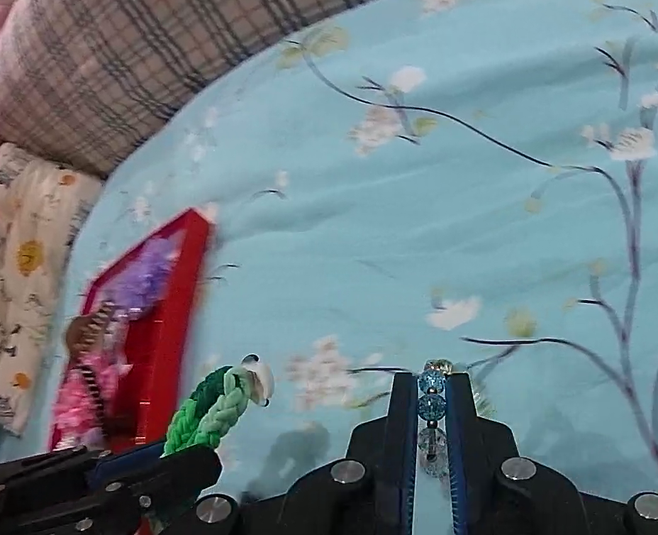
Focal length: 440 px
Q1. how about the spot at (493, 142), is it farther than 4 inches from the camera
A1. Yes.

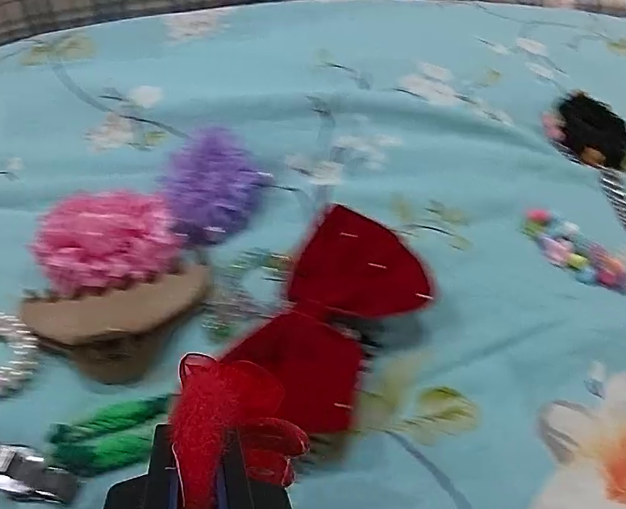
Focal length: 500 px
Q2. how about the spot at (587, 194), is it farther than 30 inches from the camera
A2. No.

